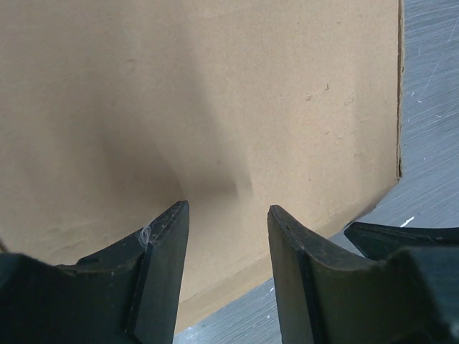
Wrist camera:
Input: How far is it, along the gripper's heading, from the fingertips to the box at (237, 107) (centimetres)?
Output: 4.6 cm
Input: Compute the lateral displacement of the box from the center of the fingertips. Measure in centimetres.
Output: right by 0.6 cm
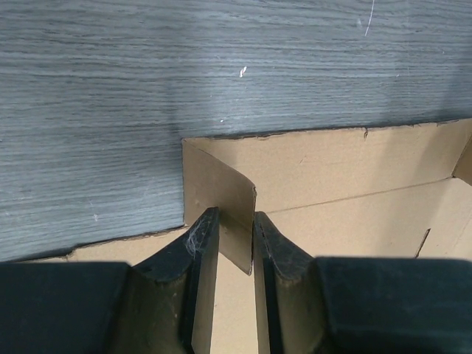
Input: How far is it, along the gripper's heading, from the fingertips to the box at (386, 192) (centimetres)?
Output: 6.5 cm
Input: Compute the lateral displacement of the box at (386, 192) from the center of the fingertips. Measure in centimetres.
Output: right by 13.0 cm
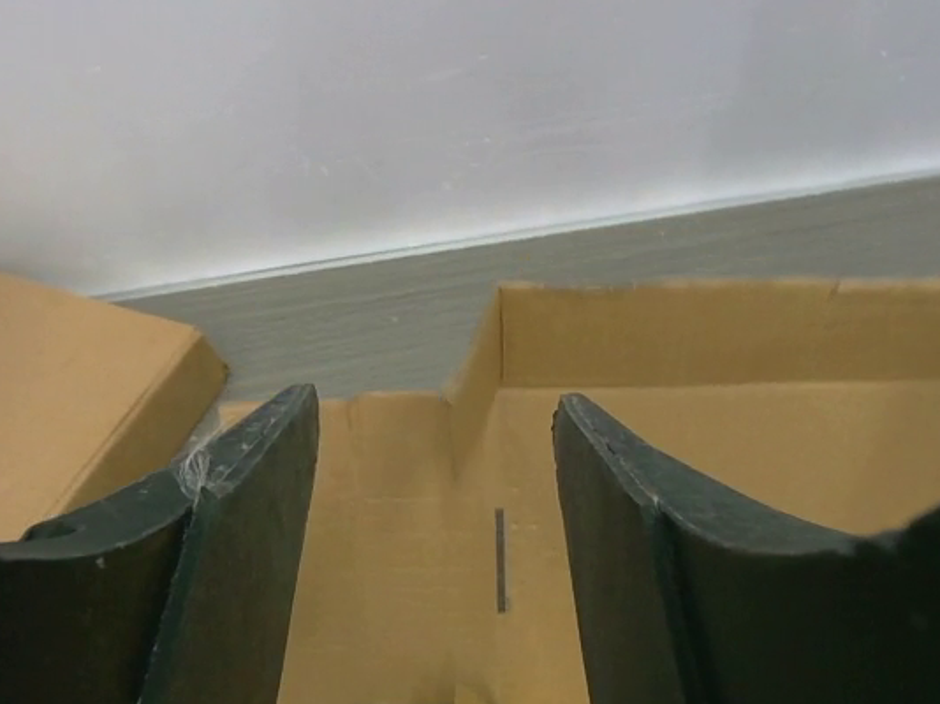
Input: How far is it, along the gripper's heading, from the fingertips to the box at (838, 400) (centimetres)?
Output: 7.1 cm
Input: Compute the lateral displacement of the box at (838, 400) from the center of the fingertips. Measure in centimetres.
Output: right by 16.5 cm
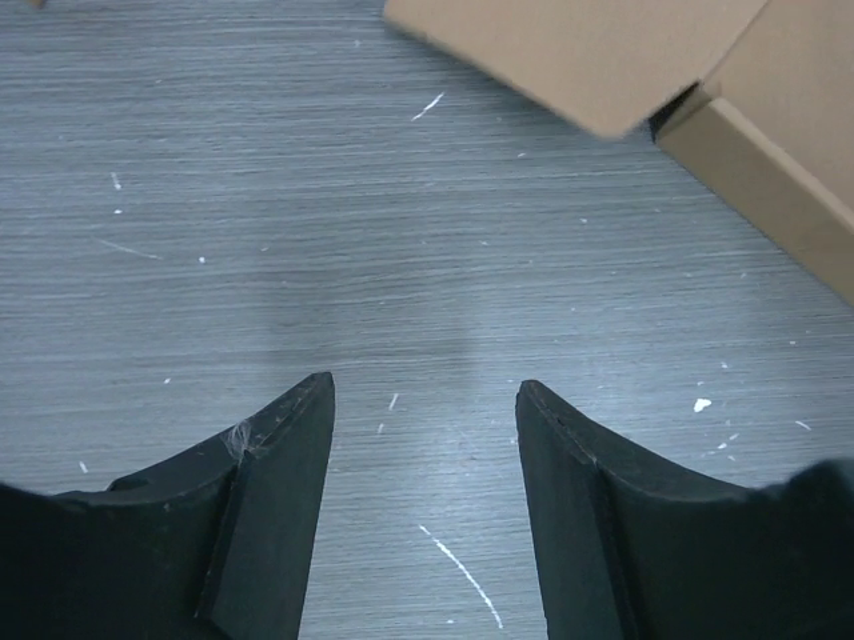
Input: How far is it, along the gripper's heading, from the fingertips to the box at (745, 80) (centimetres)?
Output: 22.8 cm
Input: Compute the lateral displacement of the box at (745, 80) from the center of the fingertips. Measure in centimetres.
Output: right by 19.2 cm
